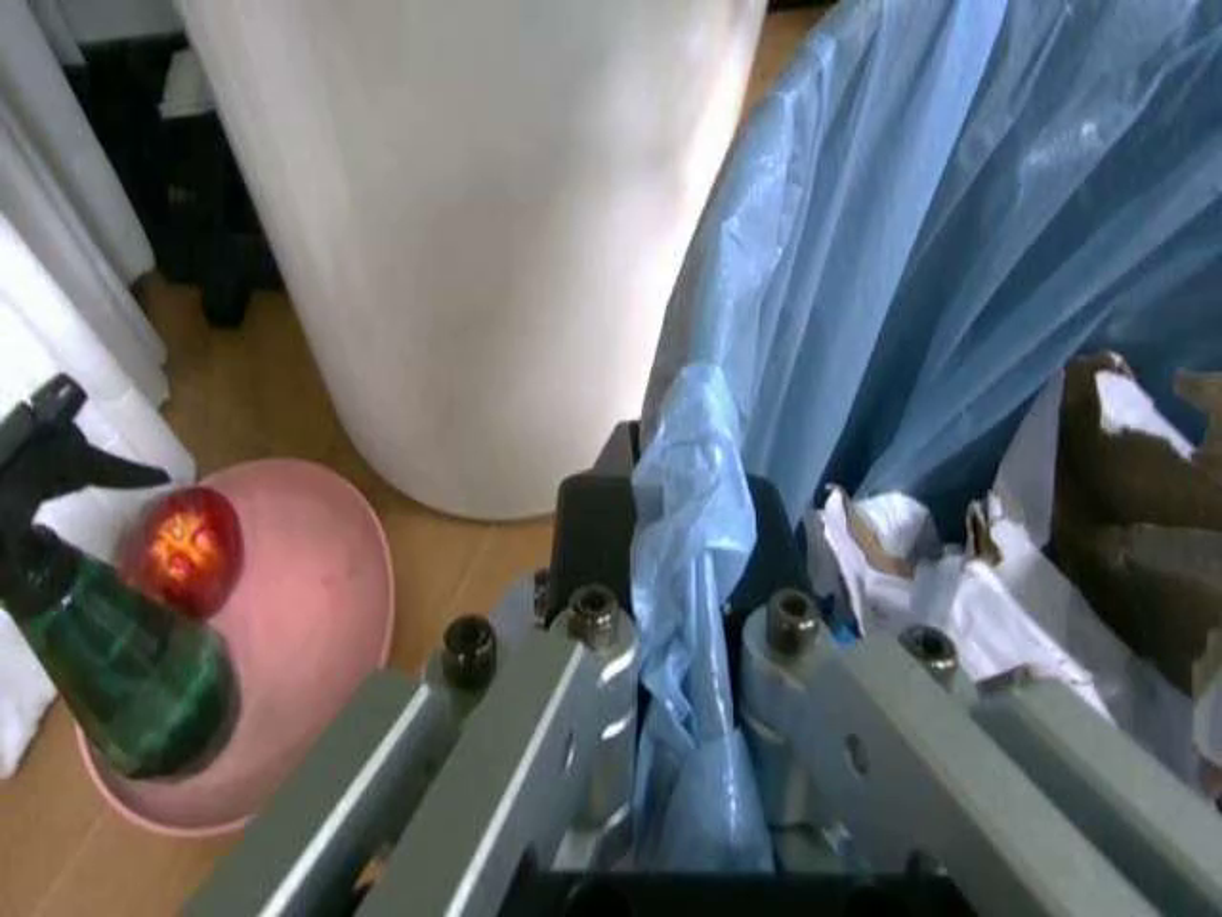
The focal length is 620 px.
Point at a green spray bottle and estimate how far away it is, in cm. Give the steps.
Pixel: (142, 673)
Edge pixels: (34, 394), (164, 776)
Apparent size = √((164 − 34)² + (776 − 394)²) = 404 px
Physical size ≈ 21.2 cm
Distance from the camera = focal length × physical size ÷ apparent size = 620 × 21.2 ÷ 404 = 32.5 cm
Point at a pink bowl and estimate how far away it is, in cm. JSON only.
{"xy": [308, 616], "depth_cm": 45.9}
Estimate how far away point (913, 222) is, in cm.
16.7
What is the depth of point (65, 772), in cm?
41.1
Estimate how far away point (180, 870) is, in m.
0.395
